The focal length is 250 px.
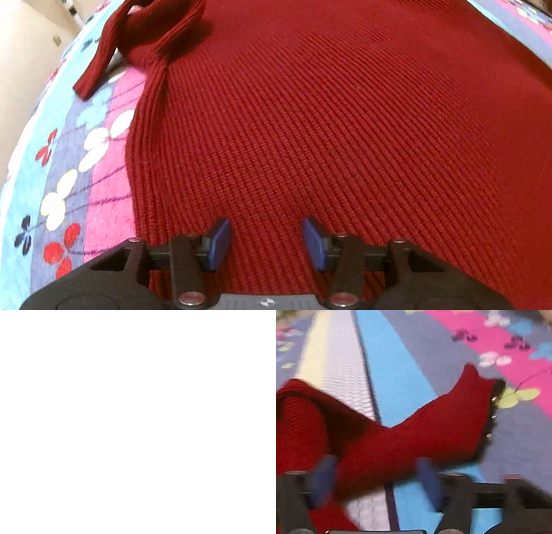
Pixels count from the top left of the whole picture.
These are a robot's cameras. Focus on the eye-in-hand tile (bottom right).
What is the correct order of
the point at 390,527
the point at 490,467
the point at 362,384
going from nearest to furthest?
the point at 390,527
the point at 490,467
the point at 362,384

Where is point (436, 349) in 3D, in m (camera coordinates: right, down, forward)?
(0.052, -0.154, 0.535)

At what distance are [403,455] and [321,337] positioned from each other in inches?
27.81

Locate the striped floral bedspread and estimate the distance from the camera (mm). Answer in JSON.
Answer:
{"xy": [549, 392], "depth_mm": 351}

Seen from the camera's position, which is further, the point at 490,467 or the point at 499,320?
the point at 499,320

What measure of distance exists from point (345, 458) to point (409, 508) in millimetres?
103

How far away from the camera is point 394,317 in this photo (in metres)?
0.79

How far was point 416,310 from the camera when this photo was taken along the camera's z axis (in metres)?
0.78

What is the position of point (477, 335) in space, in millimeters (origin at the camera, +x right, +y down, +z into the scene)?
(149, -192, 545)

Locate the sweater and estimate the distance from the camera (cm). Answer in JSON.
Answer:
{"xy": [406, 426], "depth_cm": 32.2}

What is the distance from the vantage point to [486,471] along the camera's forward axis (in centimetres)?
28.0

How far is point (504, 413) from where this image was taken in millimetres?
345

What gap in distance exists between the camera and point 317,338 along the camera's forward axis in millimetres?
835

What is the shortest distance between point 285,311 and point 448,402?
5.599 feet

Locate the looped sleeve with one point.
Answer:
[301,419]

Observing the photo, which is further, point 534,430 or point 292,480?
point 534,430

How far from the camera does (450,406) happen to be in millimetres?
336

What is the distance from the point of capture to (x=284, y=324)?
1580mm

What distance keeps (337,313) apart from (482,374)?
0.85 metres

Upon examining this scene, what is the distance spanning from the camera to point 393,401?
43.0 centimetres
